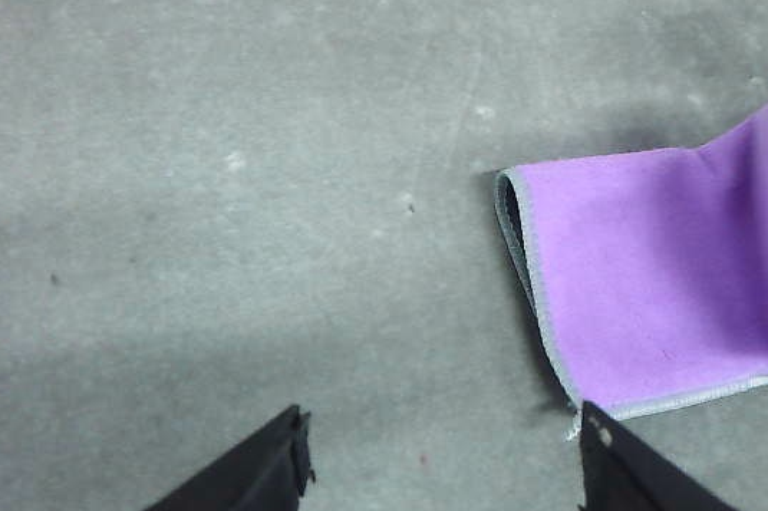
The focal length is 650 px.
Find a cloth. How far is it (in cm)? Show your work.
Location: (676, 284)
Edge pixels: (682, 148), (766, 384)
Span in pixels = √((766 - 682)² + (384 - 148)²) = 251 px
True span ≈ 12.4 cm
Depth = focal length · true span / span in pixels = 650 · 12.4 / 251 = 32.1 cm
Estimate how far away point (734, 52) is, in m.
0.396
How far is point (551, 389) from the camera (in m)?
0.290
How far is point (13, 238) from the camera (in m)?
0.258
